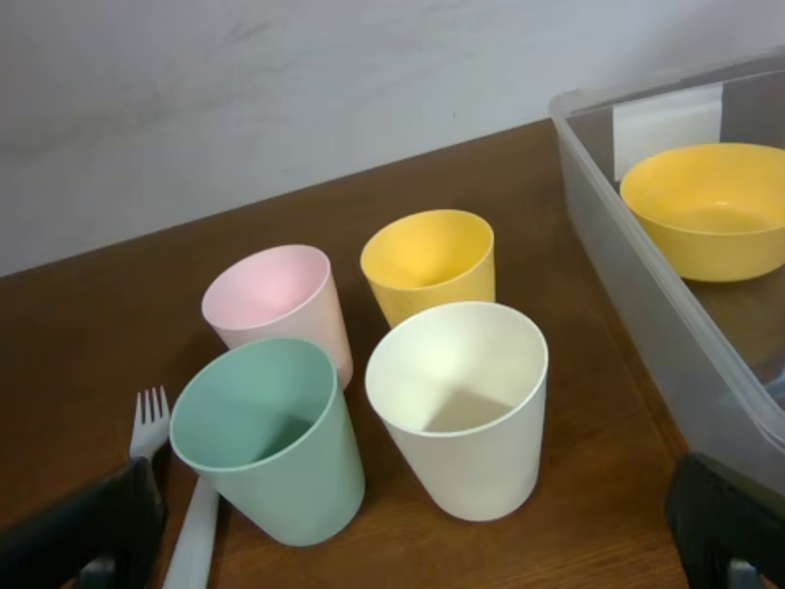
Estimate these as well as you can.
If the yellow cup at [427, 256] were turned to face the green cup at [264, 440], would it be facing to the left or right in the photo?
left

If the pink cup at [272, 300] slid a bit rightward in the camera's view, would the room between it and the gripper become larger or smaller?
smaller

Panning which way, right or left, would carry the green cup at [264, 440] out of view before it ever reaches the centre?
right

Which direction in the picture, left or right, would the pink cup at [272, 300] travel if it were pushed directly away from the gripper?
left

